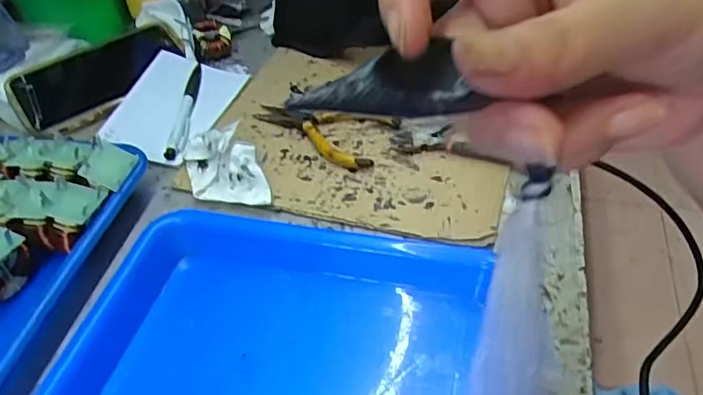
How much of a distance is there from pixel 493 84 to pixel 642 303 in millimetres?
796

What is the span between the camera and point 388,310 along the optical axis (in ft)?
1.142

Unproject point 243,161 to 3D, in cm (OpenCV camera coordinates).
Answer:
(-8.3, -2.7, 43.2)

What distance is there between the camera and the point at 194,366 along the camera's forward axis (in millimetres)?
335

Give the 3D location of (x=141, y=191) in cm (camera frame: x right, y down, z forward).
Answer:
(-17.1, -0.5, 45.7)

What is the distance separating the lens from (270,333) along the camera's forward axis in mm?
345

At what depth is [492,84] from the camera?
13.7cm

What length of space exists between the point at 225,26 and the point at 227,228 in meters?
0.299

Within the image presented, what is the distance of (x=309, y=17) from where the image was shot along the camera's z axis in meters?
0.593

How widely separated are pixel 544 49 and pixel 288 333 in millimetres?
251

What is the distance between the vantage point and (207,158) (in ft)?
1.482

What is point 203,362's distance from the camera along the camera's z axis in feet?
1.104

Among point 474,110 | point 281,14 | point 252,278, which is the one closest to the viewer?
point 474,110

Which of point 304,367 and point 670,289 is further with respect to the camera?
point 670,289

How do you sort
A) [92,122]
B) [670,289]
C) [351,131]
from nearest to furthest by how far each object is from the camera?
[351,131] < [92,122] < [670,289]

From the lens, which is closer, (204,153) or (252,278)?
(252,278)

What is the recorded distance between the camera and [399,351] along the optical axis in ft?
1.084

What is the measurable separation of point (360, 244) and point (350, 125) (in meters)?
0.150

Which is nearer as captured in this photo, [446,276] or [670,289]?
[446,276]

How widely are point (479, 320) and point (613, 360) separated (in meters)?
0.619

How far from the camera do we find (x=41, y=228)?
38.6 centimetres

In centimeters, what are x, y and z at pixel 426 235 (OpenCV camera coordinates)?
(5.2, 2.6, 38.9)

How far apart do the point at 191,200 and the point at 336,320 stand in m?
0.158
